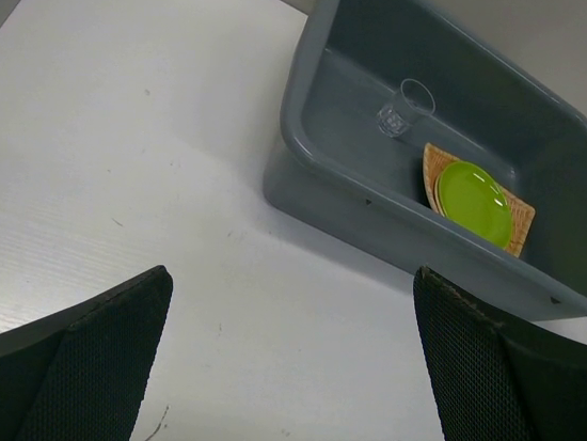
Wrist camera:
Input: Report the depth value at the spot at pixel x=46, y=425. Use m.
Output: It's about 0.079 m away.
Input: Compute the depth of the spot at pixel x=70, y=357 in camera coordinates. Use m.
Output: The depth is 0.087 m.
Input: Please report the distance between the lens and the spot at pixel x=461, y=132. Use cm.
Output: Maybe 72.7 cm.
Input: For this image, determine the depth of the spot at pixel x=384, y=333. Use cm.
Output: Roughly 49.9 cm.
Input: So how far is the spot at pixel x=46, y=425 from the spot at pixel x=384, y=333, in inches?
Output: About 18.1 in, straight-line.
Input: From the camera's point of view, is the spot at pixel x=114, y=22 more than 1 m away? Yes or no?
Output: no
